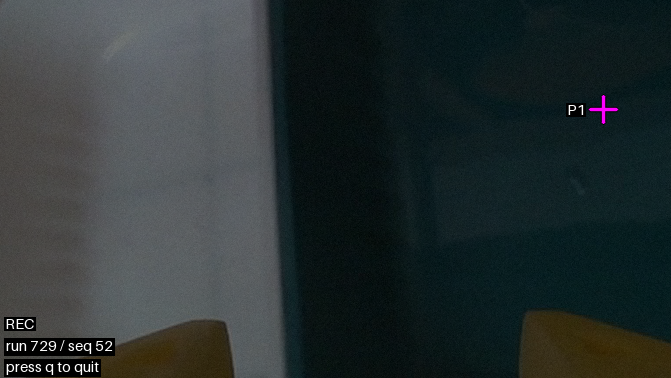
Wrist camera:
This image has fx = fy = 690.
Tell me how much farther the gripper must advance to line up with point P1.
145 millimeters
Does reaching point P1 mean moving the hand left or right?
right
